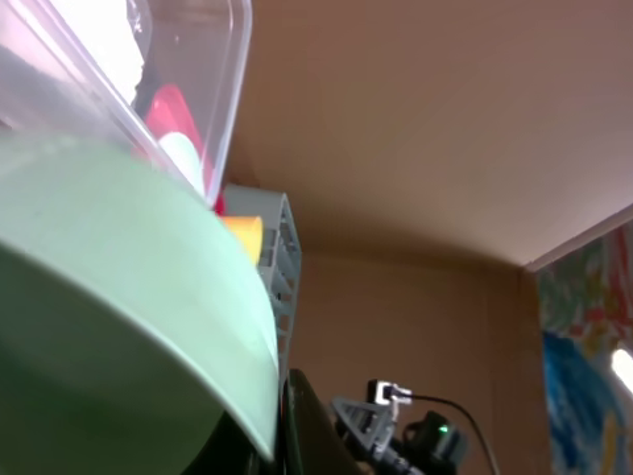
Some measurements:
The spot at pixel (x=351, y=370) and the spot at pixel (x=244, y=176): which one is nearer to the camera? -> The spot at pixel (x=244, y=176) is nearer the lens.
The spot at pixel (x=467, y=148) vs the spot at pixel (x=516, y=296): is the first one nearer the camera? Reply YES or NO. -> YES
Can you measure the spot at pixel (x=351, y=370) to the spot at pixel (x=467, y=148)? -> The distance is about 69.4 cm.
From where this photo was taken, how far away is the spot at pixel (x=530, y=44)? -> Looks like 54.2 cm.
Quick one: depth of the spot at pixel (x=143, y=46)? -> That's 36.9 cm.
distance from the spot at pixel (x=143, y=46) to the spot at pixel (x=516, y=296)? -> Estimated: 117.3 cm.
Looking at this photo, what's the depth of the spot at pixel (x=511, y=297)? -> Roughly 124.2 cm.
